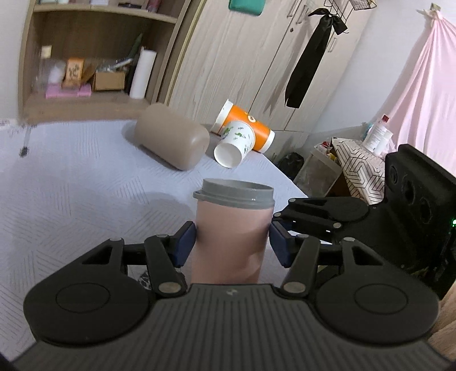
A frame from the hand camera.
| the white paper cup at [236, 143] measured width | 5.6 cm |
| nearer of the pink cup at [235, 210] and the white paper cup at [236, 143] | the pink cup |
| distance between the white paper cup at [236, 143] and the orange paper cup at [230, 112] | 11.4 cm |
